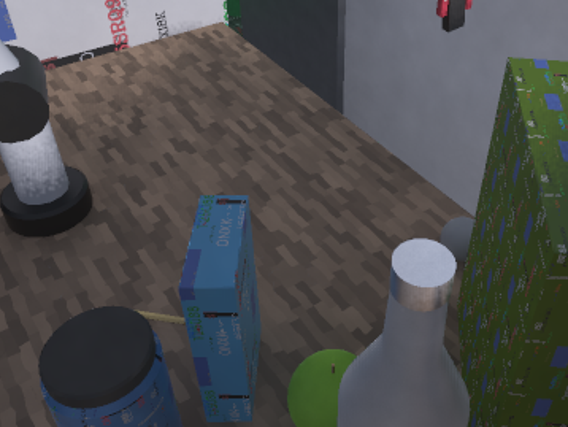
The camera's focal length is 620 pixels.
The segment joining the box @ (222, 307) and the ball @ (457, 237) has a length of 30.0cm.
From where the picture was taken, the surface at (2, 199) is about 74.1cm away.
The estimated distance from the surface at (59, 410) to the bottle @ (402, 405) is 24.4cm.
